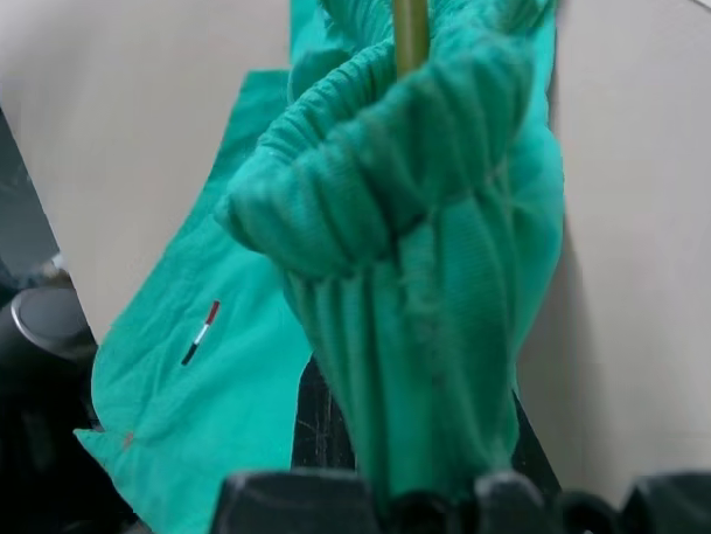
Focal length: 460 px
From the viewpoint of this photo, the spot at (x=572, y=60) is 9.9 inches away.
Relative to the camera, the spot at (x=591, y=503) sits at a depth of 2.4 inches.
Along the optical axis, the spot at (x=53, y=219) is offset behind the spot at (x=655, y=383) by 4.3 inches.
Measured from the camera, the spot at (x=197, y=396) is 8.2 inches away.
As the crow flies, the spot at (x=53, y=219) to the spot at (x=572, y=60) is 13.0 inches.
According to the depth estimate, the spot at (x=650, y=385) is 7.3 inches from the camera.
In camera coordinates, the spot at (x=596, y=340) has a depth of 7.7 inches.
